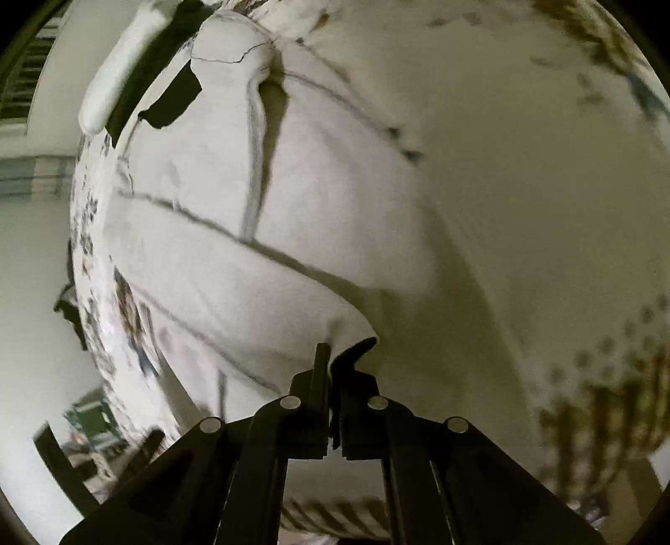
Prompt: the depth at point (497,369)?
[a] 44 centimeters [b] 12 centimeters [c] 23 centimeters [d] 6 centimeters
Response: b

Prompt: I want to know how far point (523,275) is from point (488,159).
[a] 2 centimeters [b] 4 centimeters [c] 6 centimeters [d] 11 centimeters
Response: c

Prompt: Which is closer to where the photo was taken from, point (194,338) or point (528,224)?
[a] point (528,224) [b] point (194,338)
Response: a

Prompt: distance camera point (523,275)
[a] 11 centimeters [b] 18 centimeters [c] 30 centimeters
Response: a

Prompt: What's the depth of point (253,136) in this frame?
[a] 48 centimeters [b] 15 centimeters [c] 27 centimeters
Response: b

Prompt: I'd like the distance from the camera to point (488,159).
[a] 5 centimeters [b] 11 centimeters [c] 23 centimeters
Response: b

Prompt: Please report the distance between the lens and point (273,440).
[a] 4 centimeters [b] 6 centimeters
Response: b

